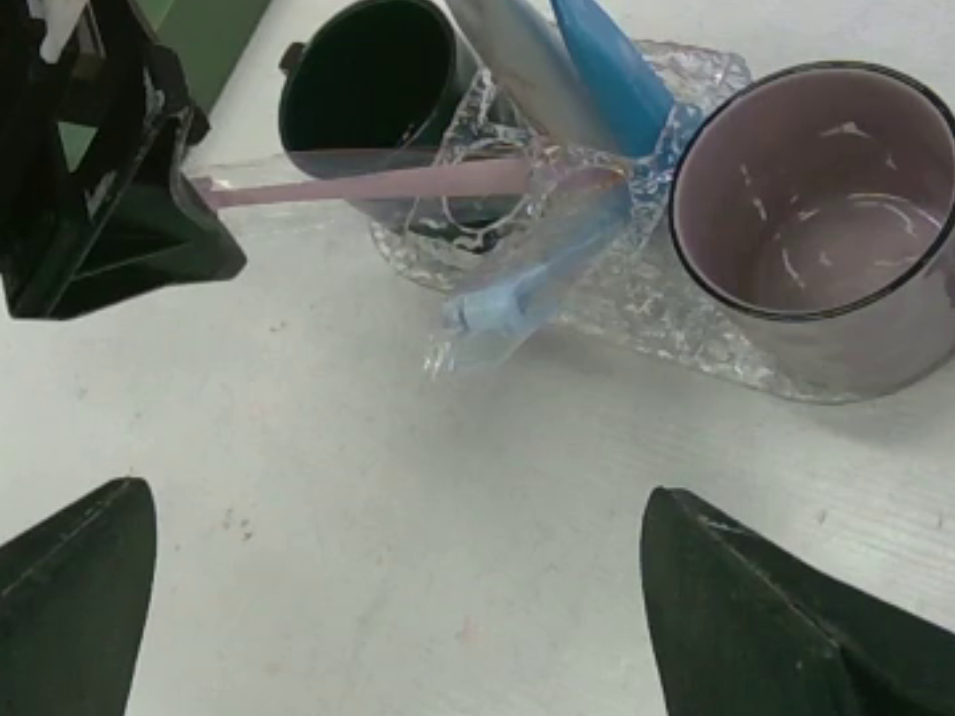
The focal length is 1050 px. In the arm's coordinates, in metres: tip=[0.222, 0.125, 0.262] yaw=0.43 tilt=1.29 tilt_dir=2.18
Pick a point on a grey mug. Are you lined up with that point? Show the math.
Grey mug: at (828, 224)
Spot straight below the gripper: (805, 673)
Offset right in the picture ~ 0.032 m
Offset up in the picture ~ 0.161 m
Picture right, in the arm's axes = (cos(yaw), sin(yaw)) = (cos(0.43), sin(0.43)) = (0.909, 0.417)
Picture up, in the arm's axes = (-sin(yaw), cos(yaw)) = (-0.417, 0.909)
Move = offset right * picture right + offset up * picture up = 0.032 * (0.909, 0.417) + 0.161 * (-0.417, 0.909) = (-0.038, 0.160) m
New position = tip + move = (0.222, 0.125) + (-0.038, 0.160) = (0.184, 0.285) m
Length of the move = sqrt((-0.038)**2 + 0.160**2) = 0.164 m
Lined up (within 0.02 m)? 0.164 >= 0.02, so no
